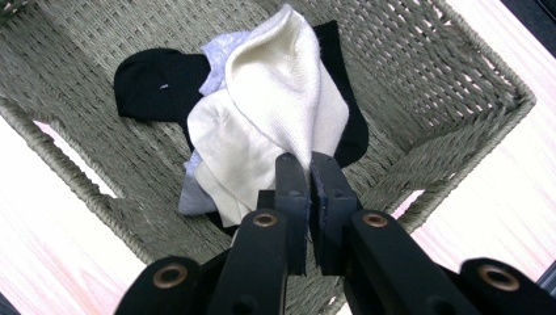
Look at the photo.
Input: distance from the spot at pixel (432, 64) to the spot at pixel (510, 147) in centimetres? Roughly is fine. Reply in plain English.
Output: It's about 17 cm.
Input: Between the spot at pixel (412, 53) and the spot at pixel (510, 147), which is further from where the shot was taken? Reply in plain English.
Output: I'd go with the spot at pixel (510, 147).
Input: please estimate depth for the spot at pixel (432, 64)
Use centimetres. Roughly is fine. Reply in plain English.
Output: About 24 cm from the camera.
